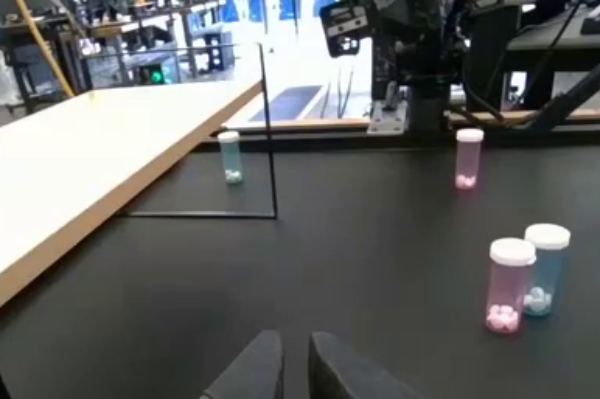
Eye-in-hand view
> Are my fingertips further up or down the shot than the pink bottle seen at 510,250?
down
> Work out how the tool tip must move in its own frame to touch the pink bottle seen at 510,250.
15.5 cm right, then 4.4 cm down, then 21.4 cm forward
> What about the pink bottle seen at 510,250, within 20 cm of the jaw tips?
no
